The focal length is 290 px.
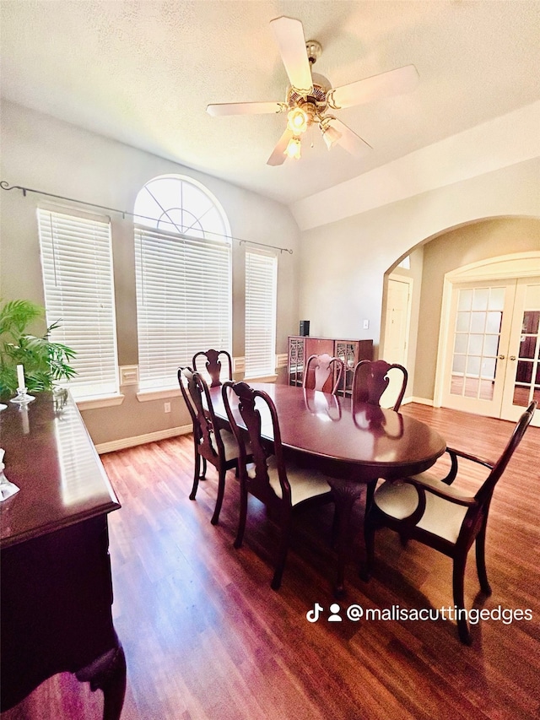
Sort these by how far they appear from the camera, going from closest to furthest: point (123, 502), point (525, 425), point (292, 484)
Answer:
point (525, 425) < point (292, 484) < point (123, 502)

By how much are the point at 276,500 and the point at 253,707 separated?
74 centimetres

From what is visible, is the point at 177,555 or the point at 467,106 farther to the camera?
the point at 467,106

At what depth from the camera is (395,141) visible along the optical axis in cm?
278

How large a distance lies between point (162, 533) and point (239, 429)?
925mm

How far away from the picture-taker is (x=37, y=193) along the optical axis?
2547 millimetres

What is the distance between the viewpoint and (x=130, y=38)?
5.87ft

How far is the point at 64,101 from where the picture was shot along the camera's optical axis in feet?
7.69

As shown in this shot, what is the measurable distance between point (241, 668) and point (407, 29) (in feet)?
11.0

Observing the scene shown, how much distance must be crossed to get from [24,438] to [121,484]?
1.50 meters

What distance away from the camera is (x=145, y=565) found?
5.52 feet

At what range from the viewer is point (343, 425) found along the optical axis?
1.79 metres

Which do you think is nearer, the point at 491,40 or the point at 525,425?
the point at 525,425

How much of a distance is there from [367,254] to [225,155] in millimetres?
2067

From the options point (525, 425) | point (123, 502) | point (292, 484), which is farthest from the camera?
point (123, 502)

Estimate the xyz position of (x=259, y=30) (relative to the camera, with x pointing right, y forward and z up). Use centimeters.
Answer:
(-6, 171, 194)

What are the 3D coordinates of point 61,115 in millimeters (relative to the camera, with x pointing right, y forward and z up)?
(-1805, 2520, 2116)

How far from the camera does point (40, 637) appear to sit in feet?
2.30

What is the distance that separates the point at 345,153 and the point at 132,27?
2053 mm

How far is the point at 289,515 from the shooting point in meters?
1.51

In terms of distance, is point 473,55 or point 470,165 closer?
point 473,55

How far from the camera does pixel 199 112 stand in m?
2.42

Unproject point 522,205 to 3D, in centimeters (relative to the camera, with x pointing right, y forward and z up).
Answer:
(227, 261, 138)
